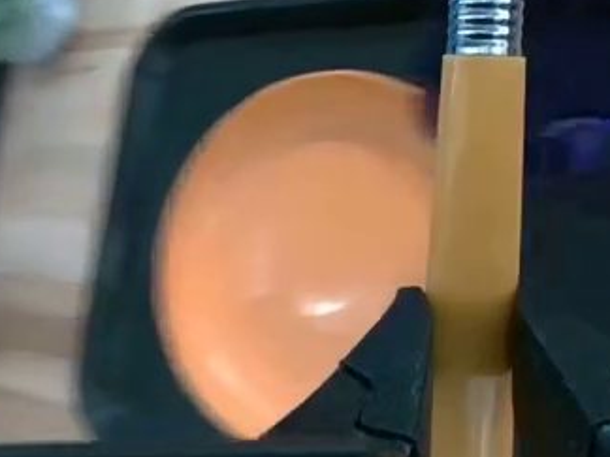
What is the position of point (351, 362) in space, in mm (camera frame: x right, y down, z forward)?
(6, 16, 75)

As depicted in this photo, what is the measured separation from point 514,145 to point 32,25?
57.6 centimetres

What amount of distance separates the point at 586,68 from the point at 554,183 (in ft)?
0.24

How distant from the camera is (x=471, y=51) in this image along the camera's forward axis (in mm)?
93

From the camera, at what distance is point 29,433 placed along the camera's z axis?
0.57 meters

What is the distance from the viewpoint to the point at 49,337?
0.57m

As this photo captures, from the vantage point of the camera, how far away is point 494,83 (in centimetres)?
9.3

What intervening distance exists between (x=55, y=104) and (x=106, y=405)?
28.9 cm

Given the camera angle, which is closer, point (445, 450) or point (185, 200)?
point (445, 450)

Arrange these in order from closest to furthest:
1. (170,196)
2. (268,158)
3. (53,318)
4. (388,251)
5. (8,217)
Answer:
1. (388,251)
2. (268,158)
3. (170,196)
4. (53,318)
5. (8,217)

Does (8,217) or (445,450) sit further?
(8,217)

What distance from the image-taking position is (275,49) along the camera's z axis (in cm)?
48.4

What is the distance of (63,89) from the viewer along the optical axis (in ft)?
2.02

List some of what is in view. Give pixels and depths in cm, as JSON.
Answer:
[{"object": "spoon", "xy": [471, 151], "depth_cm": 9.5}]

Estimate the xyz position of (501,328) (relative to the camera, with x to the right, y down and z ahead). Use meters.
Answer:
(0.031, 0.016, 0.094)

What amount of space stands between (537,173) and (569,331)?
30.4 centimetres

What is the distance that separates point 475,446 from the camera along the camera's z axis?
0.326 ft

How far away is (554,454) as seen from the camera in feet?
0.23
